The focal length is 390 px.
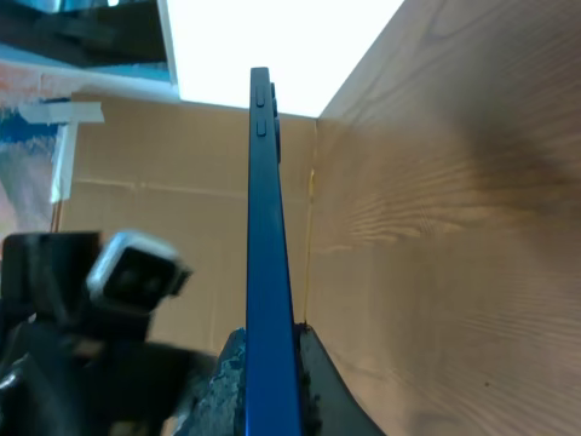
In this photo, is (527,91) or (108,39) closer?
(527,91)

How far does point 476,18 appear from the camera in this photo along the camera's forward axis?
1.329ft

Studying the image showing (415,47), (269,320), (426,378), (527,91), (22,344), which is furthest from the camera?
(415,47)

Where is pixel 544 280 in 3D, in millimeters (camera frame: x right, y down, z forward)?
(184, 45, 299)

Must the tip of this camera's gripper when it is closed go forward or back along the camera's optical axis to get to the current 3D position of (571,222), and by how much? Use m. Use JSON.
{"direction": "forward", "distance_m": 0.187}

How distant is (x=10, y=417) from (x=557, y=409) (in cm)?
33.5

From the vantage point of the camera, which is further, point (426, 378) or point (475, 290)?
point (426, 378)

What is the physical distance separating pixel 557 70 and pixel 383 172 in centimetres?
29.6

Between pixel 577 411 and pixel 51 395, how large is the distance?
312 mm

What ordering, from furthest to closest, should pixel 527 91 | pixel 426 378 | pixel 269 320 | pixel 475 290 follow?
pixel 426 378 > pixel 475 290 > pixel 527 91 > pixel 269 320

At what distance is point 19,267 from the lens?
28.6 centimetres

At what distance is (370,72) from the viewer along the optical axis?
0.673m

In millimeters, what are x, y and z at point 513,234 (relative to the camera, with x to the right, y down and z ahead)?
(180, 13, 331)

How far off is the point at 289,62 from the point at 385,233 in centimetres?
40.4

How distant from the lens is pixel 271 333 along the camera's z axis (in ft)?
0.244

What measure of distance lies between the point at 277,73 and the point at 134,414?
0.711m

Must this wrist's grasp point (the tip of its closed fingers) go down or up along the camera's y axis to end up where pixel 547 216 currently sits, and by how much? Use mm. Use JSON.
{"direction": "up", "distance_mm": 36}

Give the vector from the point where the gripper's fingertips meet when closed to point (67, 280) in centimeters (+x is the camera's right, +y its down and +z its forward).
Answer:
(-16.1, 1.3, 18.9)

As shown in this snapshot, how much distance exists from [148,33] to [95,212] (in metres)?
0.415

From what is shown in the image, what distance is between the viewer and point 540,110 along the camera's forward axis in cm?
31.7

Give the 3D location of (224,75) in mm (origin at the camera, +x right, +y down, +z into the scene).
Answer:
(-142, -305, 830)

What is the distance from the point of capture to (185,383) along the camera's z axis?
0.258 metres

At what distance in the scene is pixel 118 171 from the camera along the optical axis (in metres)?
0.879

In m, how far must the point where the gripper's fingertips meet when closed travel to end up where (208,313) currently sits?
0.840

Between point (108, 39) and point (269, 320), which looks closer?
point (269, 320)

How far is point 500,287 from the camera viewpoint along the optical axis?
1.116 feet

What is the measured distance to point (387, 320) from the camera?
0.530 m
